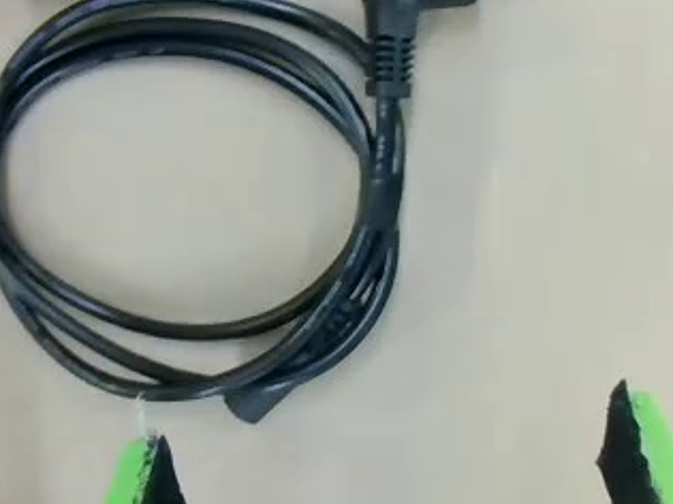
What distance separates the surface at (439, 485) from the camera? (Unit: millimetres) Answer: about 296 mm
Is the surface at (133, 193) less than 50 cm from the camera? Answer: yes
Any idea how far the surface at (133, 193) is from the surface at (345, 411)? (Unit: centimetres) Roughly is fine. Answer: about 11 cm
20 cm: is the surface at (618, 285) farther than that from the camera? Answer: yes
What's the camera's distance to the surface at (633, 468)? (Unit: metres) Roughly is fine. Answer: about 0.12 m
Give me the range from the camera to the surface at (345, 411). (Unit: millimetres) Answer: about 291 mm
